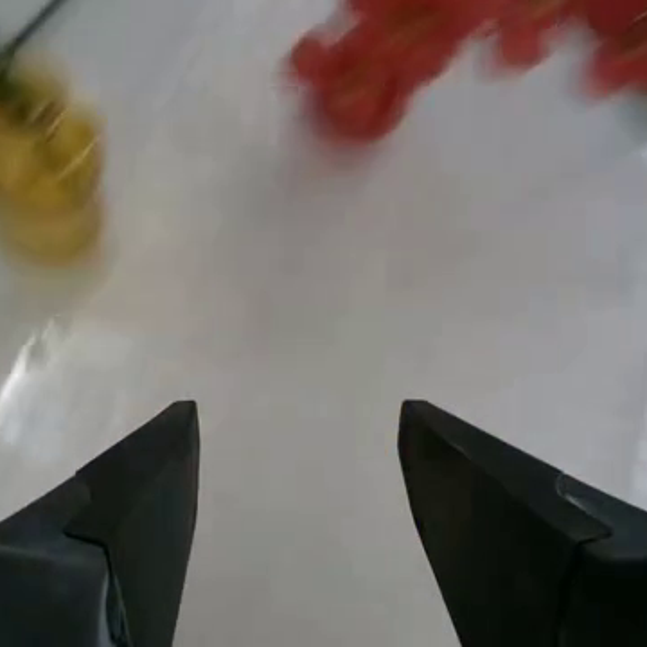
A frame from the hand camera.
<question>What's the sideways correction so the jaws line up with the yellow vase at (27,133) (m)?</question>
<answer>Left by 0.112m.</answer>
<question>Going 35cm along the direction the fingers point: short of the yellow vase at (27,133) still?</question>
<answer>No.</answer>
